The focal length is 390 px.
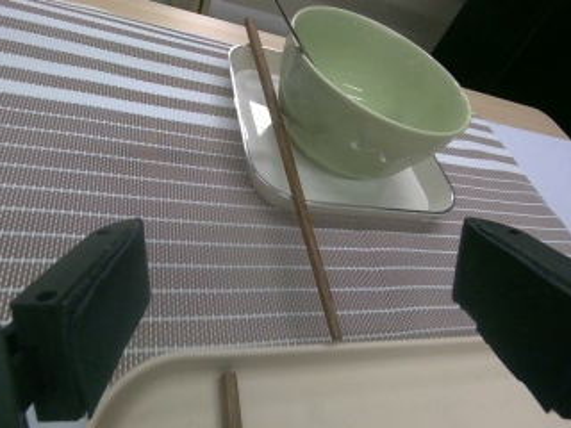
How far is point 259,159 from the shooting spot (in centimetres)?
23.7

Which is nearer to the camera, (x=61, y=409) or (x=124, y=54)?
(x=61, y=409)

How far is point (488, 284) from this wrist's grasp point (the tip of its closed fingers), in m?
0.050

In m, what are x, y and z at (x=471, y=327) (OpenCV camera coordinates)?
(0.106, 0.065, 0.226)

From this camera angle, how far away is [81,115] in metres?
0.207

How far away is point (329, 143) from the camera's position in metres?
0.221

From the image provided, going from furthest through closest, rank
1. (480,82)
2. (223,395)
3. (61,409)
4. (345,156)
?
(480,82), (345,156), (223,395), (61,409)

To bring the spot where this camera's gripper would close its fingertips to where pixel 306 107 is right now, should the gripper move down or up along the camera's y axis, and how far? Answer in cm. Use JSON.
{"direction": "up", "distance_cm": 6.6}

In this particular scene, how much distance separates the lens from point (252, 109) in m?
0.267

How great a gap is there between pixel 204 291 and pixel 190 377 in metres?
0.040

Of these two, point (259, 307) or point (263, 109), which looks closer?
point (259, 307)

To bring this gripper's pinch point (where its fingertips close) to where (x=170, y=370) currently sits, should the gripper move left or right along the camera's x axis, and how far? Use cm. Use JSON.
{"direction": "left", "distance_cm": 4.6}

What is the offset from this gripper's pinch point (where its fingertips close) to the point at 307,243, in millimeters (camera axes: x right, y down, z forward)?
(7, 7, 74)

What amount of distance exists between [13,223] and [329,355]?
0.146 metres

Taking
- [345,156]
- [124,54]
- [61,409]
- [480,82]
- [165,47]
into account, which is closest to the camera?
[61,409]

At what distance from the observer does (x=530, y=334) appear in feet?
0.239

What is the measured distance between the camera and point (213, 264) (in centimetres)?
18.4

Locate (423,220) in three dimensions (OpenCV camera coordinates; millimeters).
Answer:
(92, 4, 266)

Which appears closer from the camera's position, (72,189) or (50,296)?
(50,296)

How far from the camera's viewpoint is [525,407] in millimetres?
202

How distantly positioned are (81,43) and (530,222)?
1.192 feet

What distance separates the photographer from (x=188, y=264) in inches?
7.01

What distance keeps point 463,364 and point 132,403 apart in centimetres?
16.0

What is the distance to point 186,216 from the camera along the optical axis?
0.195 metres

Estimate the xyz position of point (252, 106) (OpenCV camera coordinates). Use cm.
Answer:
(-2.3, -7.5, 27.0)

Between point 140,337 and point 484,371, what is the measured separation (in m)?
0.172

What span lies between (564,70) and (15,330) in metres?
1.471
